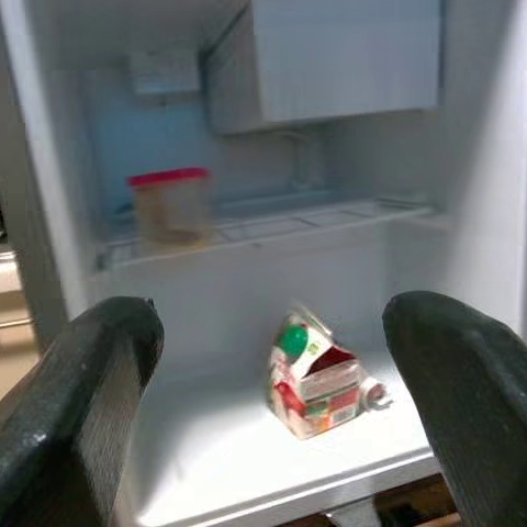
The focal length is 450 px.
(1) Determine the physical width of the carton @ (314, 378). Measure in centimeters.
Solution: 11.0 centimeters
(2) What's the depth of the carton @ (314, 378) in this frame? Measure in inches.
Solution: 16.3 inches
